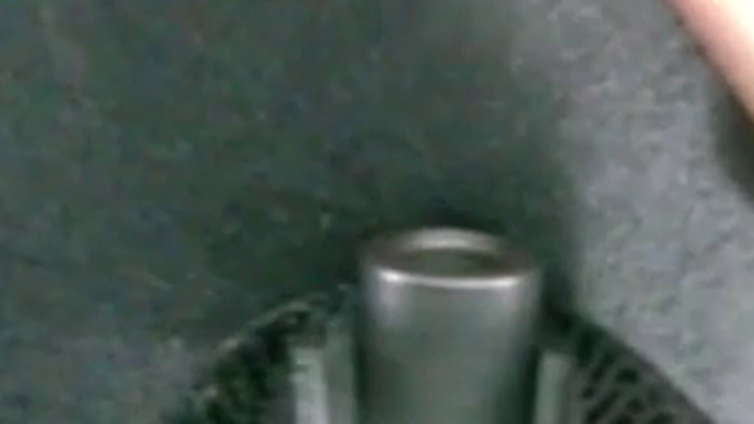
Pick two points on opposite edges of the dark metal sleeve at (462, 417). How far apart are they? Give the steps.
Real size ≈ 1.7 cm
Edges: (361, 416), (528, 418)
Size in the image = √((528 − 361)² + (418 − 416)²) = 167 px
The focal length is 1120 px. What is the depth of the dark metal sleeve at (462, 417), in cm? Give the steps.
Distance = focal length × real size ÷ size in the image = 1120 × 1.7 ÷ 167 = 11.4 cm
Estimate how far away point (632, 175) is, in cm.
12.1
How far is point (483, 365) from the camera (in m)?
0.11
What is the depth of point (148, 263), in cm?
12.7
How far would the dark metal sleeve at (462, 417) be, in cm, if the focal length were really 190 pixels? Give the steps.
Distance = focal length × real size ÷ size in the image = 190 × 1.7 ÷ 167 = 1.9 cm
